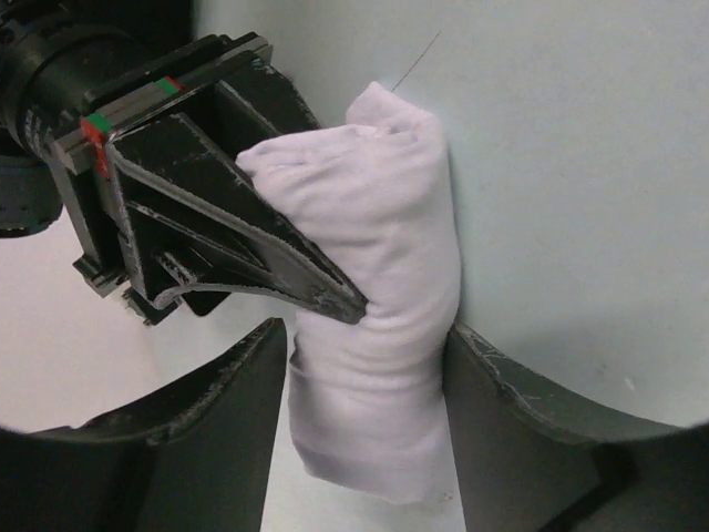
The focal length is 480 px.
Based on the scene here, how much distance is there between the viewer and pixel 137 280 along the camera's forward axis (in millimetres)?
186

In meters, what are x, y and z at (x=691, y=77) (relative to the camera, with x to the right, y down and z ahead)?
(0.061, -0.034, 0.084)

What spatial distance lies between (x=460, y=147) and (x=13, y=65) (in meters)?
0.15

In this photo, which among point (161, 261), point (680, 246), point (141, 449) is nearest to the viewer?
point (141, 449)

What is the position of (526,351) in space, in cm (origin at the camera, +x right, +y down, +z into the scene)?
(4.8, 2.4, 13.0)

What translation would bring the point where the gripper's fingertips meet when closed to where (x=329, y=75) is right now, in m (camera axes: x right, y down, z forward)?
(-0.012, -0.088, 0.023)

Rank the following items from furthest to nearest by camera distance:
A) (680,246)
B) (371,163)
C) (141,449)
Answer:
(371,163) > (680,246) > (141,449)

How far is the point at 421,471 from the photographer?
14.3 cm

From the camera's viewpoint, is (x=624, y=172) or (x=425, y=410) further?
(x=425, y=410)

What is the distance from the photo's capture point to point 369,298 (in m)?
0.13

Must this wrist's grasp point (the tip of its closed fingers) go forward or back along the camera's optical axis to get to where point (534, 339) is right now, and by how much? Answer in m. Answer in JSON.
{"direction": "back", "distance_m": 0.023}

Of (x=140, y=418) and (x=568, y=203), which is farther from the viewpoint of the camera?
(x=568, y=203)

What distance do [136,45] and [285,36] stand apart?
0.182 feet

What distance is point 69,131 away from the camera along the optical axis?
0.446 feet

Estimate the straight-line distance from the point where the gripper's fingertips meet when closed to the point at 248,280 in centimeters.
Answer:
4.1

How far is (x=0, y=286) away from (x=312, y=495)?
51.9cm

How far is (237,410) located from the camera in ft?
0.30

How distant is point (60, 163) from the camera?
0.14 m

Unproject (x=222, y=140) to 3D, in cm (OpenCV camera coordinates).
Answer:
(-4.2, -4.0, 15.4)

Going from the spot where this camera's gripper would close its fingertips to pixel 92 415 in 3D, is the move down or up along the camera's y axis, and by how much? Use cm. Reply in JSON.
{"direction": "down", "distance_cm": 15.9}

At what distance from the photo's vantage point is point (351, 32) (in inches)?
6.16

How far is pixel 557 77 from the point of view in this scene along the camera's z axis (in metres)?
0.10

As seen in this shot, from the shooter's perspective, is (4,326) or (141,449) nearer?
(141,449)

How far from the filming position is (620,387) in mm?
110

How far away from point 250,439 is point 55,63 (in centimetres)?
14.6

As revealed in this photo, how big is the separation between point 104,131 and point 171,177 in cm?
2.2

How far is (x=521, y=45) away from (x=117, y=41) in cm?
14.3
